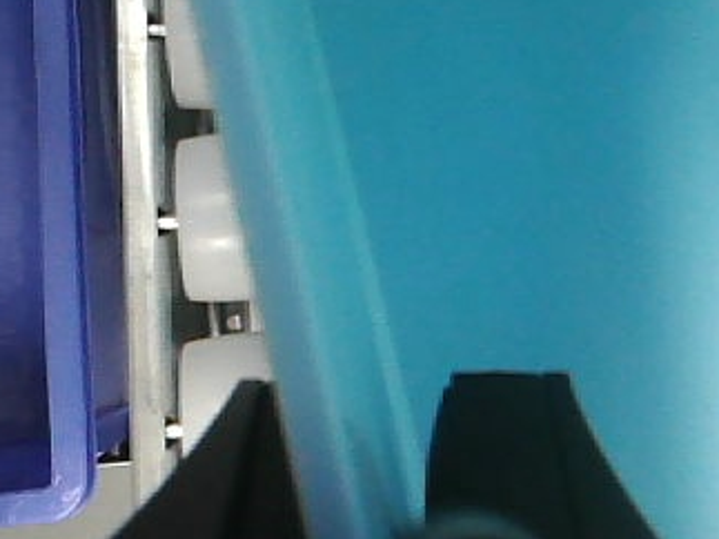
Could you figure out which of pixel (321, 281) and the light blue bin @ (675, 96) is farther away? light blue bin @ (675, 96)
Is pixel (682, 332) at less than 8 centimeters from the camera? no
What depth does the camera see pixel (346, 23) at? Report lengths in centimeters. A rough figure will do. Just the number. 19
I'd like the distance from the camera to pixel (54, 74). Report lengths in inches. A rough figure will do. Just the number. 20
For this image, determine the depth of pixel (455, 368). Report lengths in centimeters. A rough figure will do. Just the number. 19
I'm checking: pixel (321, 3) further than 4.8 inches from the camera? yes
